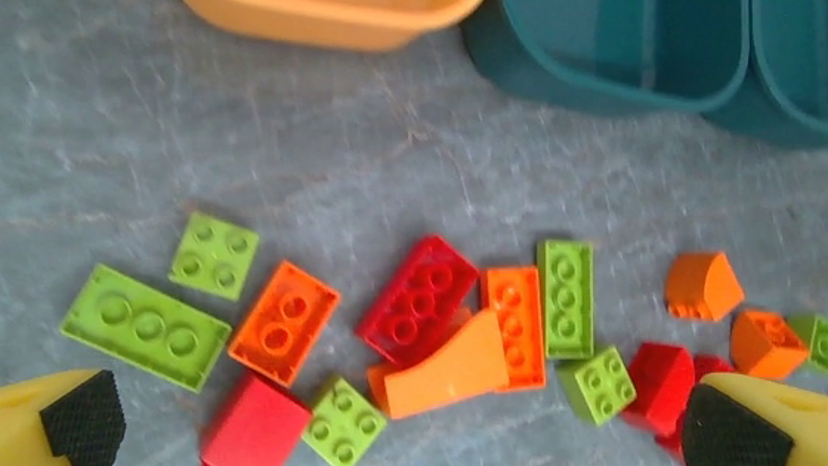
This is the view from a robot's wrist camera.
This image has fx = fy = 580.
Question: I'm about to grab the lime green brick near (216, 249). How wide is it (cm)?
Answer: 3.2

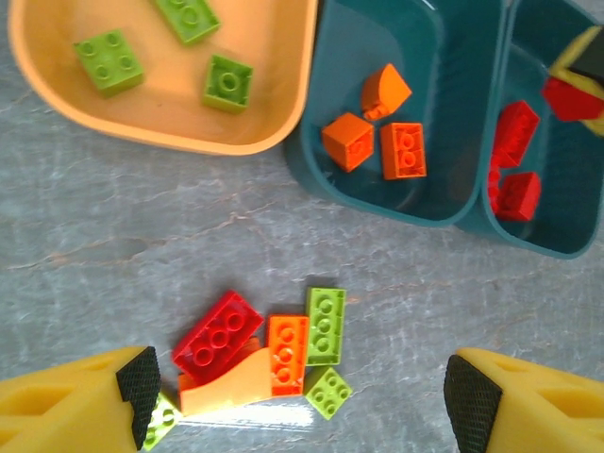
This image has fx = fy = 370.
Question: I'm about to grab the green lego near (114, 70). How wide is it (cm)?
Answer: 3.2

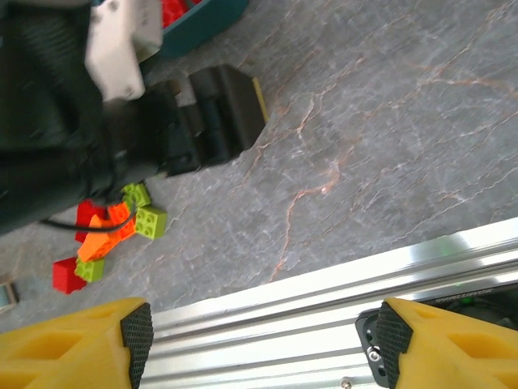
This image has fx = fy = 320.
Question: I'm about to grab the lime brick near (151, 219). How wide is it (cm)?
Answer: 3.7

